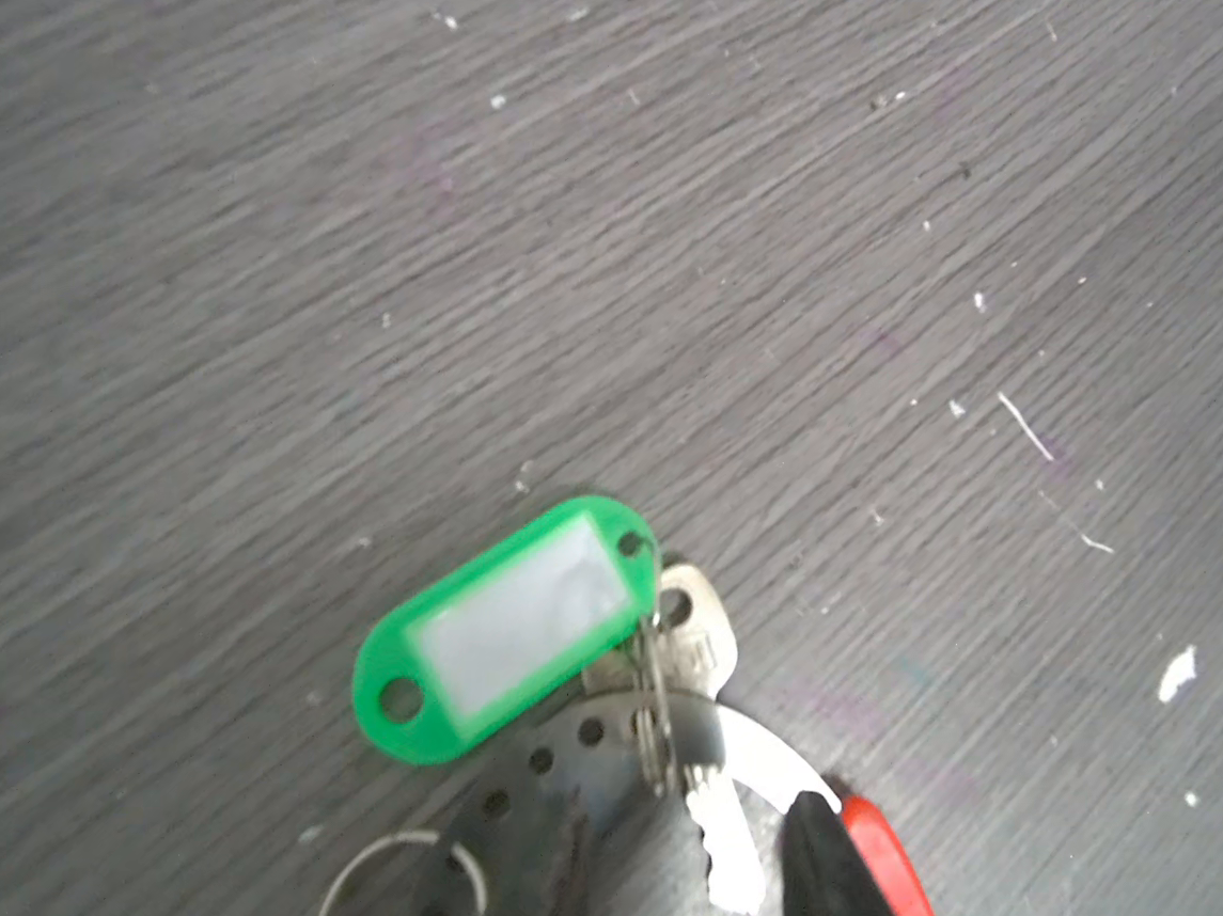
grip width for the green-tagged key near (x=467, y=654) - 2 cm
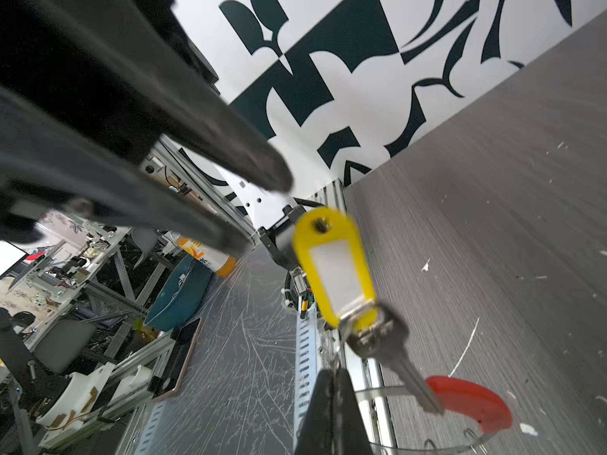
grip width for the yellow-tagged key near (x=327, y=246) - 2 cm
